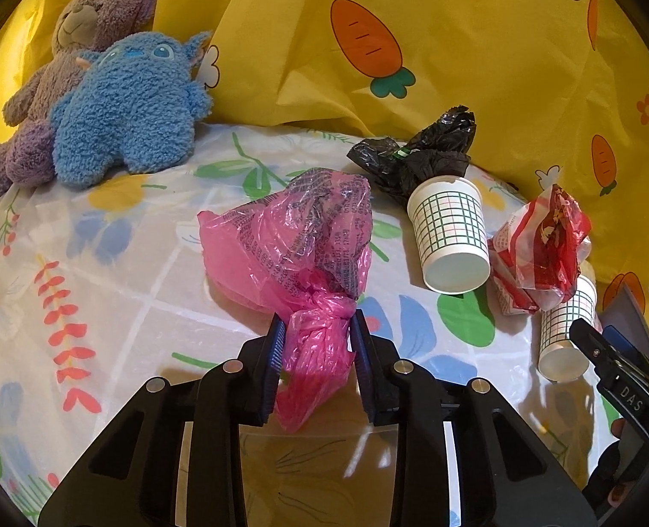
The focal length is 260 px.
The distance from the camera to the pink bag at x=296, y=248 comes out to 9.2 centimeters.
In this photo, of the spot at x=372, y=201 and the floral sheet at x=108, y=282, the more distant one is the spot at x=372, y=201.
In this image, the depth of the spot at x=139, y=374 is roughly 10.1 centimeters.
In camera coordinates, the spot at x=483, y=366 has a depth of 14.8 centimeters.
The 3D distance between the floral sheet at x=108, y=282 and the spot at x=139, y=374 comes to 6.9 centimeters.
Looking at the spot at x=256, y=183 and the spot at x=276, y=432, the camera sits closer to the spot at x=276, y=432.
